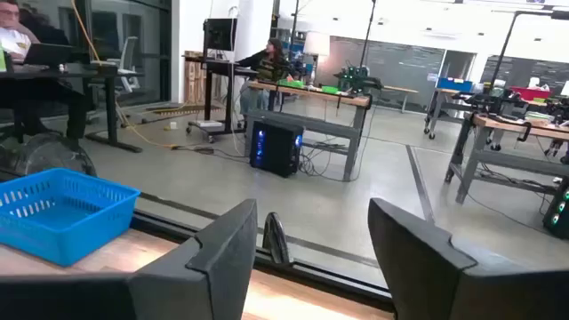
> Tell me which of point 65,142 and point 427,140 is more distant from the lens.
point 427,140
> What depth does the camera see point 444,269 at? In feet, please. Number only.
0.2
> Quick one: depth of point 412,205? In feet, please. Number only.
8.4
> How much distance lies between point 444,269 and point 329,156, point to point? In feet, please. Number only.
12.0
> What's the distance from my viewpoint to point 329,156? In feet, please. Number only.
12.1
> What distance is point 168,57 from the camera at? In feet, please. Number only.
16.8
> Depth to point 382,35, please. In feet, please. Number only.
14.3
